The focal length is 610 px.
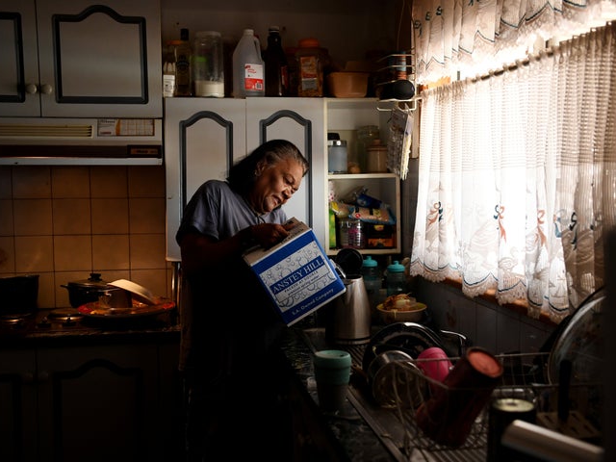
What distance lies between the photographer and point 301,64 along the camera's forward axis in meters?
2.40

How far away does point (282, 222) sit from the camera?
2.04 meters

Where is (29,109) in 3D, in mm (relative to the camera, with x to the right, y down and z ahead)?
(-1030, -450, 2227)

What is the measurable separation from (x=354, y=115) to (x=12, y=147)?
1360 millimetres

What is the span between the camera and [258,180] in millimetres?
1872

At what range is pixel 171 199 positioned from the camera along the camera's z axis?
228 cm

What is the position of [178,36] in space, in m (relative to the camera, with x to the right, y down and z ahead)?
(-0.55, -0.82, 2.55)

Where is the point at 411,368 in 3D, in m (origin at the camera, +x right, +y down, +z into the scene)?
(0.19, 0.25, 1.11)

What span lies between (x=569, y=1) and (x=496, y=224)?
640mm

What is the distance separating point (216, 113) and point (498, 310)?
4.10 ft

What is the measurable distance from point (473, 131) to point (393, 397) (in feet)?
2.85

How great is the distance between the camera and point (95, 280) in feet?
8.10

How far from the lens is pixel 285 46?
264cm

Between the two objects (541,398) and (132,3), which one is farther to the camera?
(132,3)

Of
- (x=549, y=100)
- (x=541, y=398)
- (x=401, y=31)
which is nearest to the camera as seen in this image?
(x=541, y=398)

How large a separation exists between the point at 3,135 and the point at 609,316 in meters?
2.27

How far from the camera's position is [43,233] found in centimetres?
264

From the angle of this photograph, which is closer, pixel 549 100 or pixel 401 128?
pixel 549 100

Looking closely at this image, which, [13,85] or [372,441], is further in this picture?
[13,85]

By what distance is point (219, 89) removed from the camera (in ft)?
7.62

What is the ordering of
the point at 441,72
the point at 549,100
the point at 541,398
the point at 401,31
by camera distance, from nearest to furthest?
the point at 541,398 < the point at 549,100 < the point at 441,72 < the point at 401,31

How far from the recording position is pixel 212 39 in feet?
7.75

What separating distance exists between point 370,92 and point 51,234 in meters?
1.51
